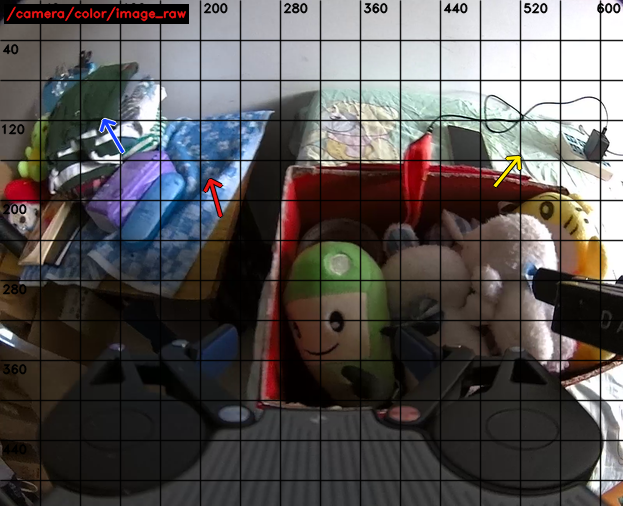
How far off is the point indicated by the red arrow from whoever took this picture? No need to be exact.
Roughly 446 millimeters.

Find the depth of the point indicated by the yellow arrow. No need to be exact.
Around 432 millimeters.

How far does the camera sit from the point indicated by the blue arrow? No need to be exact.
About 352 millimeters.

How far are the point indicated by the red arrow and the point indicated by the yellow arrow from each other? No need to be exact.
I get 562 millimeters.

